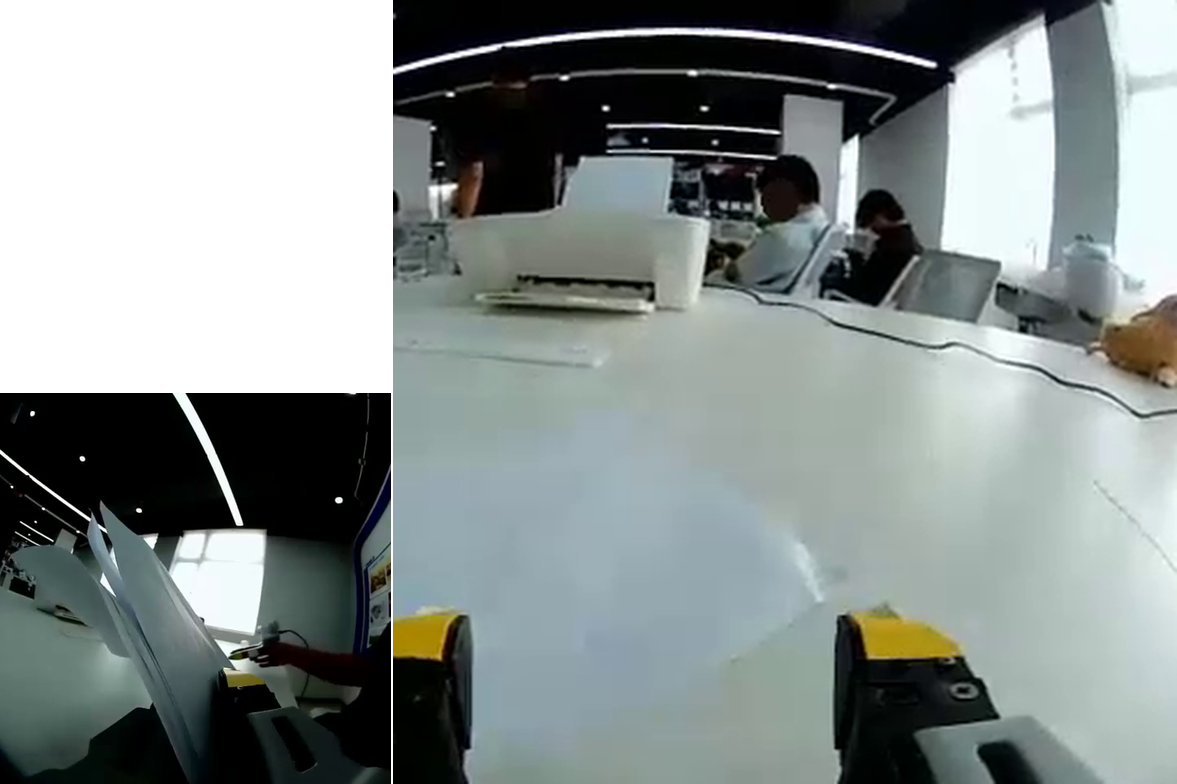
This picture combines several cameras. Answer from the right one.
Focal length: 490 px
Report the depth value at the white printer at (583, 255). Roughly 70.9 cm.
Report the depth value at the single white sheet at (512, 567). Roughly 17.4 cm.
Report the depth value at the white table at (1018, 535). Roughly 26.5 cm.
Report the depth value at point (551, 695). Roughly 12.3 cm.
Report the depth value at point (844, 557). Roughly 22.6 cm.
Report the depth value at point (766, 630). Roughly 17.5 cm.
